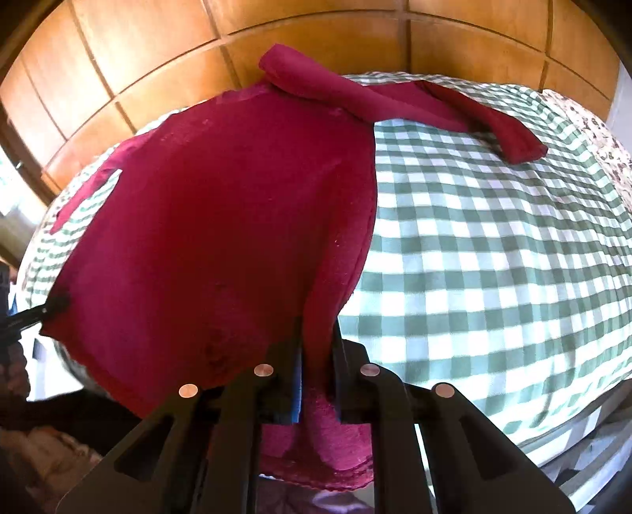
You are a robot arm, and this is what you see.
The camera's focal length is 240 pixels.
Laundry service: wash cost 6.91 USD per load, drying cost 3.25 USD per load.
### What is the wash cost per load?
The wash cost is 6.91 USD per load.

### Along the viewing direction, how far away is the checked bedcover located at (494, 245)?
Around 15.2 cm.

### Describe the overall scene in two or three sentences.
A black gripper reaches in from the bottom of the view and holds a piece of dark red clothing over a bed. The bed has a green and white checked cover, and a curved-looking, tan panelled surface runs along the top of the picture.

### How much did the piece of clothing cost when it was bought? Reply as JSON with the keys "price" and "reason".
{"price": null, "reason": "The photo doesn't show what it cost, so I can't tell."}

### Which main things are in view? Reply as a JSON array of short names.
["red garment", "checked bedcover", "black gripper", "tan panelled surface"]

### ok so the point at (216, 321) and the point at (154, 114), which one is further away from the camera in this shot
The point at (154, 114).

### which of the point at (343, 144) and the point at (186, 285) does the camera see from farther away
The point at (343, 144).

